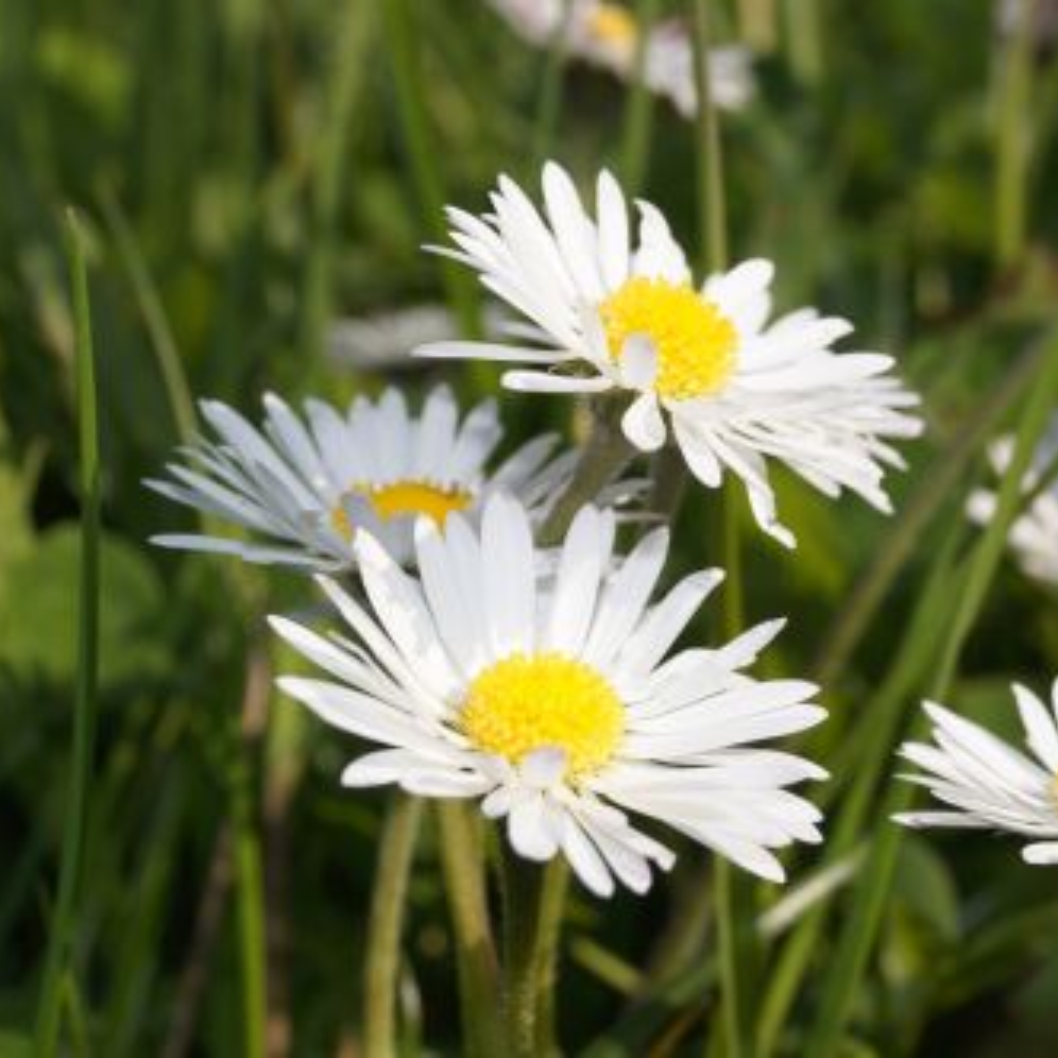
The camera is separated from the yellow disc floret at (x=543, y=712) by 6 in.
The maximum extent of the white daisy flower at (x=559, y=696) is roughly 1 in.
The white daisy flower at (x=559, y=696) has a depth from the camera of 6 in.
